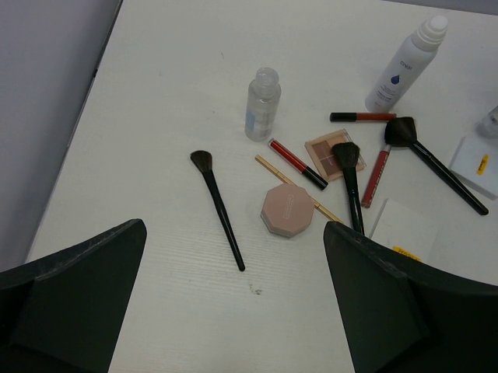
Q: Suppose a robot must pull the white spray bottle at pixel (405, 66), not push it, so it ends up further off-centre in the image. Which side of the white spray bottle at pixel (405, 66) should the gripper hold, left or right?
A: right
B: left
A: A
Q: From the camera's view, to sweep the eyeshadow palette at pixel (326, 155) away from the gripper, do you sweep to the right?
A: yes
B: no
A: A
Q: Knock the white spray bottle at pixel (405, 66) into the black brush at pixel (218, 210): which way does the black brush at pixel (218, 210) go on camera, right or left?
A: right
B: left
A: B
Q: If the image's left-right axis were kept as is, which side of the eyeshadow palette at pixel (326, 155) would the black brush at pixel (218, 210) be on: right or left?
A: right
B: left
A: B
